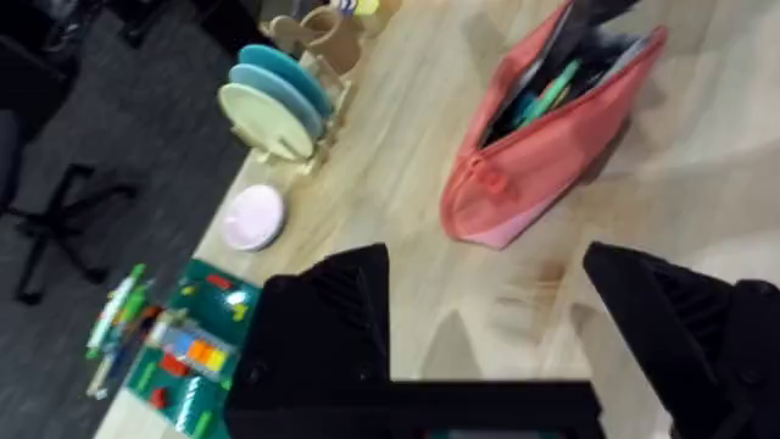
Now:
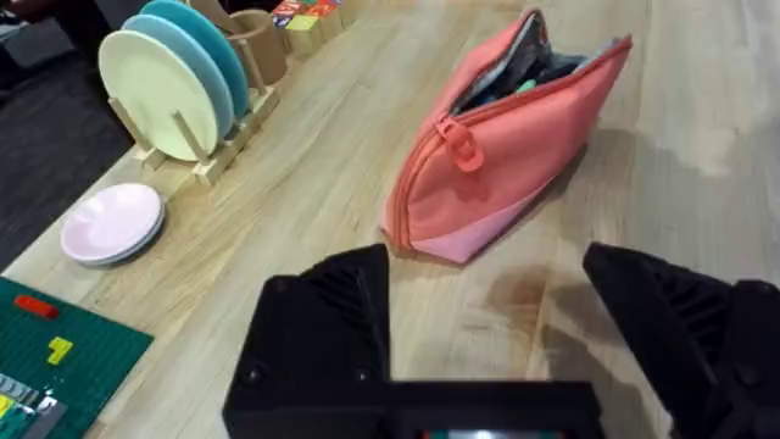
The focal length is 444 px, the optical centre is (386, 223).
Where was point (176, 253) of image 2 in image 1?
[297, 238]
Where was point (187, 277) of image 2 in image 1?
[307, 257]
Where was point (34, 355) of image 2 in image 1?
[225, 316]
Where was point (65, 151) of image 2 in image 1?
[198, 83]
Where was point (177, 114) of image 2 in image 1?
[279, 139]
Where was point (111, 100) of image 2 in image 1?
[234, 128]
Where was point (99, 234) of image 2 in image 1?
[245, 229]
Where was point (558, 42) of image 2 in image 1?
out of view
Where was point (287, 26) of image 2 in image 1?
[355, 10]
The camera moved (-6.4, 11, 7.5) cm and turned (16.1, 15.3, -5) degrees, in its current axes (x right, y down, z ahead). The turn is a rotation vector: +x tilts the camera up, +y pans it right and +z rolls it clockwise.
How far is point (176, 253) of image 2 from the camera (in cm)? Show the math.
Match in image 1: (297, 238)
Lens distortion: small
Without the rotation = (297, 238) rotated by (-16.1, -15.3, 5) degrees = (147, 361)
Disparity in y = 361 - 253 = 108 px
Pixels from centre = 361 - 223 = 138 px
Depth = (focal length · move down - pixels from centre · move ahead) / disparity = (444 · 11 - 138 · 7.5) / 108 = (4884 - 1035) / 108 = 3849 / 108 = 35.6 cm
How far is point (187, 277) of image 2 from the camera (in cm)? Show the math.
Match in image 1: (307, 257)
Lens distortion: small
Without the rotation = (307, 257) rotated by (-16.1, -15.3, 5) degrees = (155, 385)
Disparity in y = 385 - 277 = 108 px
Pixels from centre = 385 - 223 = 162 px
Depth = (focal length · move down - pixels from centre · move ahead) / disparity = (444 · 11 - 162 · 7.5) / 108 = (4884 - 1215) / 108 = 3669 / 108 = 34.0 cm
